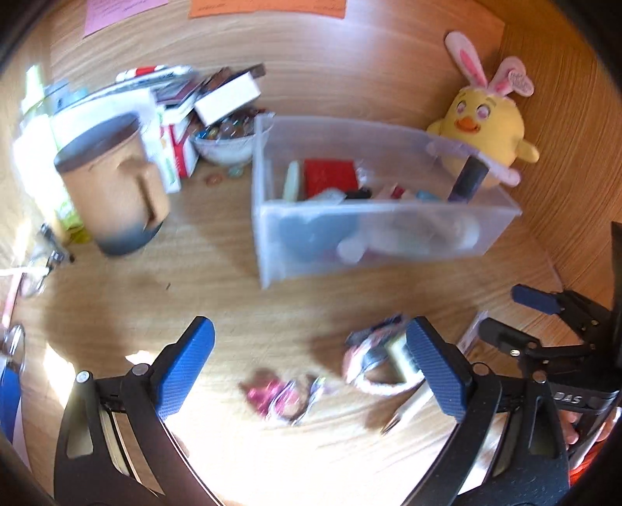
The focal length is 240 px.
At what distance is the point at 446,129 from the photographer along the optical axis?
31.1cm

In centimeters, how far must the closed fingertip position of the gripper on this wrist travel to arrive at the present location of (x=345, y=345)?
4.7

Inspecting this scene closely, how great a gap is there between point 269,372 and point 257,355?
0.046 feet

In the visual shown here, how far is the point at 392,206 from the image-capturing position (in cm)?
14.1

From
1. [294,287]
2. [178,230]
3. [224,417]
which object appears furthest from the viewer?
[178,230]

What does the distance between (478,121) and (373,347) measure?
13.53 inches

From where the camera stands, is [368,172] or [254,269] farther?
[368,172]

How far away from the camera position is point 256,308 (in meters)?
0.169

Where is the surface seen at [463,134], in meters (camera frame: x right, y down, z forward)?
(0.229, -0.177, 0.274)

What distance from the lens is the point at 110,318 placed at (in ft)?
0.462

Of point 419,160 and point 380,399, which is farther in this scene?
point 419,160

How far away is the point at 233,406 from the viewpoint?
0.121 m

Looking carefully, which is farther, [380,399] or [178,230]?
[178,230]

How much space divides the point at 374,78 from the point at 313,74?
0.098 metres

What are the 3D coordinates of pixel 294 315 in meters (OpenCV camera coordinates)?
(-0.012, 0.046, 0.168)

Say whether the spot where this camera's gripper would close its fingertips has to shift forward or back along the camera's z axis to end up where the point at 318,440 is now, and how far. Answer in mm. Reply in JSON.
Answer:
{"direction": "back", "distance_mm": 18}

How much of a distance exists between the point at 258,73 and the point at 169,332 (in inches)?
12.26

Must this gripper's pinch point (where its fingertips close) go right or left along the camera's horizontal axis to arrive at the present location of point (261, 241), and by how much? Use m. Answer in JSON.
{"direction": "left", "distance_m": 0.029}

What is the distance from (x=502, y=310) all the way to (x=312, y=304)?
0.196 metres

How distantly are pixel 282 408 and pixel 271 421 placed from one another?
11 mm

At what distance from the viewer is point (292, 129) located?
237mm

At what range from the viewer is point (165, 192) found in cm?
15.3

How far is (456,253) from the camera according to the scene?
21.5 centimetres

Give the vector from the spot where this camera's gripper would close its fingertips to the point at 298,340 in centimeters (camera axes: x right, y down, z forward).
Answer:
(-0.8, 2.6, 2.6)

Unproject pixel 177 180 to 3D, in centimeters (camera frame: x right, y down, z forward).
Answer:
(-15.8, -8.5, 24.4)

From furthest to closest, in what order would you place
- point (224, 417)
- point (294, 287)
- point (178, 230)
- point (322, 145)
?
1. point (322, 145)
2. point (178, 230)
3. point (294, 287)
4. point (224, 417)

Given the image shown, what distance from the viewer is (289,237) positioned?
0.479 ft
